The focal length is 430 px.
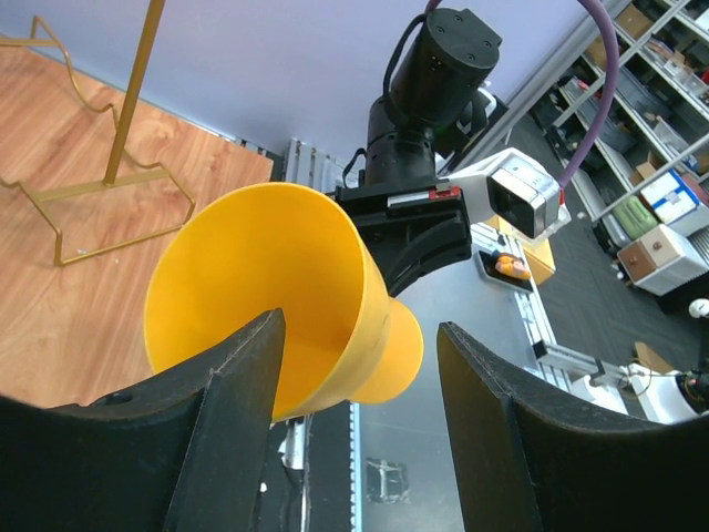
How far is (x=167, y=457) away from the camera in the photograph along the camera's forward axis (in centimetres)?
6.1

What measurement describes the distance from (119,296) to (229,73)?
1.401 feet

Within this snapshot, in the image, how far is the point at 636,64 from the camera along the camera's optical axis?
4.262 m

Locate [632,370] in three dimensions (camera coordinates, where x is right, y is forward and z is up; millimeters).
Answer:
(552, 873, -205)

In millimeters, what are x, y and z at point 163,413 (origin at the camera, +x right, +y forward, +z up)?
(-28, 61, -20)

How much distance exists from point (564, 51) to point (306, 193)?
0.669m

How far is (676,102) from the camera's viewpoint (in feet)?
12.779

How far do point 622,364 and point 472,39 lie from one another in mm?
2913

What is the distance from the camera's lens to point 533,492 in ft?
0.211

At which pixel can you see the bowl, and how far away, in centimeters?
[277, 288], 19.6 centimeters

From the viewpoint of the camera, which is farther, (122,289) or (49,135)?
(49,135)

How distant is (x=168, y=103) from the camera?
2.379ft

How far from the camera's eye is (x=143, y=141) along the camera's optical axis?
1.937ft

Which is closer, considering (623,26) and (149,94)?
(149,94)

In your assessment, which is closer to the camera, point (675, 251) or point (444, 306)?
point (444, 306)

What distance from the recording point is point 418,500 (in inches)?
19.24

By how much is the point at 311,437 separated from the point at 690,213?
4058 mm

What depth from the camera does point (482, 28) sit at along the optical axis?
301 mm
